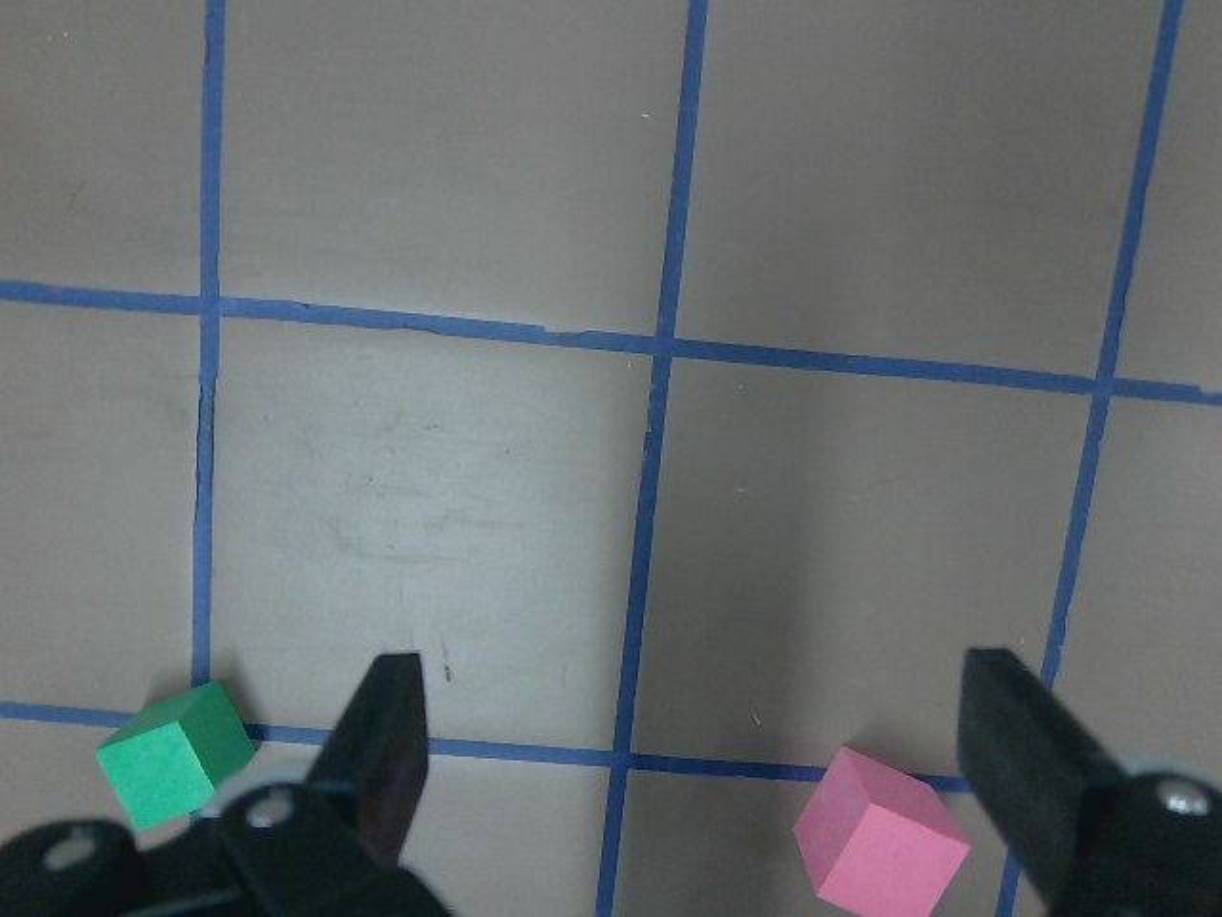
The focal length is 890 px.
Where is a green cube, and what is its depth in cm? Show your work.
Location: (184, 744)
Edges: (151, 706), (204, 805)
Apparent size = sqrt((204 - 151)^2 + (805 - 706)^2) = 112 px
Physical size ≈ 6.1 cm
Distance from the camera = focal length * physical size / apparent size = 890 * 6.1 / 112 = 48.5 cm
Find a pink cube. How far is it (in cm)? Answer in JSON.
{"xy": [884, 849], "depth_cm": 46.2}
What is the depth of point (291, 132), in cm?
44.6
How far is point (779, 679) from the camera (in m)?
0.503
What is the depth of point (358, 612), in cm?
48.8
